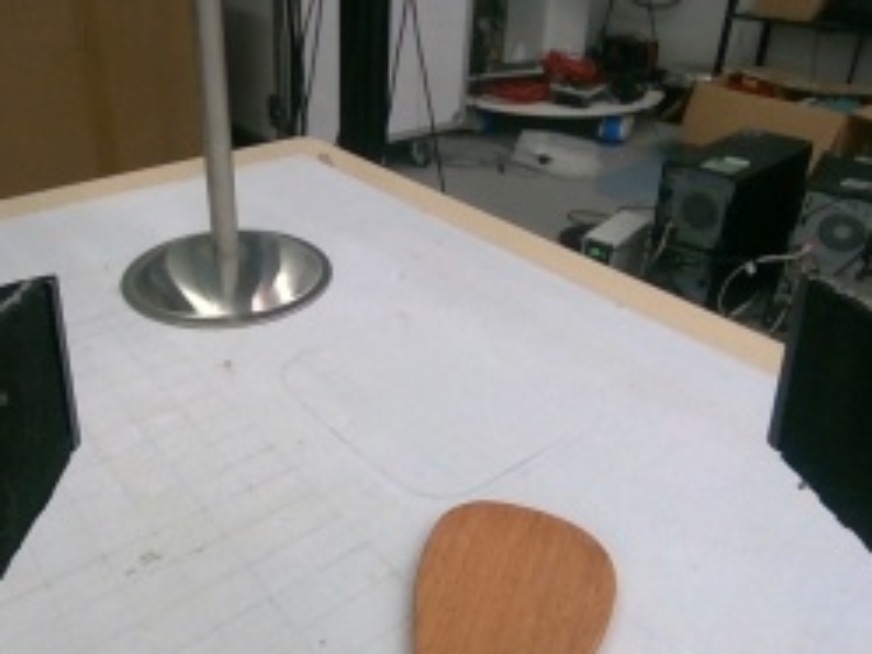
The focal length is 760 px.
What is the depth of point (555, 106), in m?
2.898
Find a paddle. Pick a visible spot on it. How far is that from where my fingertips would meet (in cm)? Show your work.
Where the fingertips would meet: pixel (399, 319), depth: about 11.2 cm
Paddle: pixel (516, 582), depth: about 29.9 cm
Forward = object depth - fingertip depth = 29.9 - 11.2 = 18.7 cm
Right of the fingertips: about 6.1 cm
Down from the fingertips: about 11.5 cm
Total distance = sqrt(forward^2 + right^2 + down^2) = sqrt(18.7^2 + 6.1^2 + 11.5^2) = 22.8 cm
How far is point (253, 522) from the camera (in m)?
0.335
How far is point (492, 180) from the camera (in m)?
2.597
